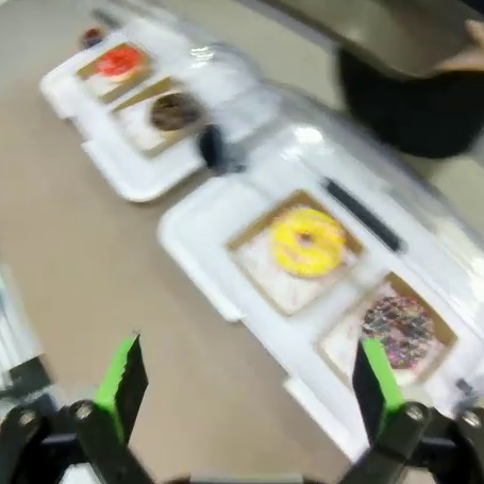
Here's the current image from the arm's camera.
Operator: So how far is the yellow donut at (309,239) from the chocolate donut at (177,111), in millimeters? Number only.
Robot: 318
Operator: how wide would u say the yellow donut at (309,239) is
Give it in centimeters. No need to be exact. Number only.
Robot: 9
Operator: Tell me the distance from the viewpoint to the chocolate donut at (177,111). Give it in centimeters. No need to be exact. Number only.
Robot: 63
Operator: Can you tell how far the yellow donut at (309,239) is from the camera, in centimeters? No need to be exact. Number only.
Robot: 50
